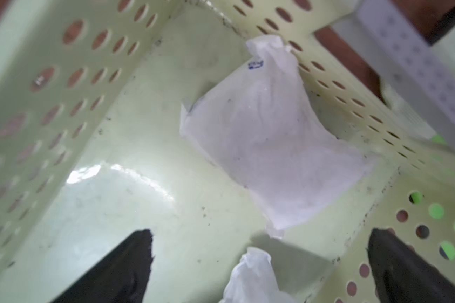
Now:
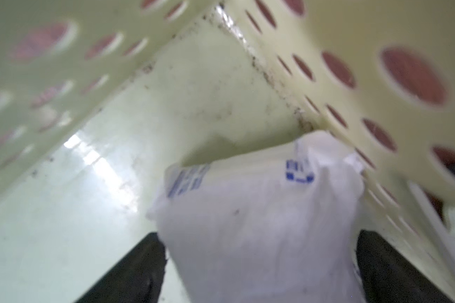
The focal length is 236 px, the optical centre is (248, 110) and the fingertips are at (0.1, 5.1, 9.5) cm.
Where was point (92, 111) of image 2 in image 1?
[127, 81]
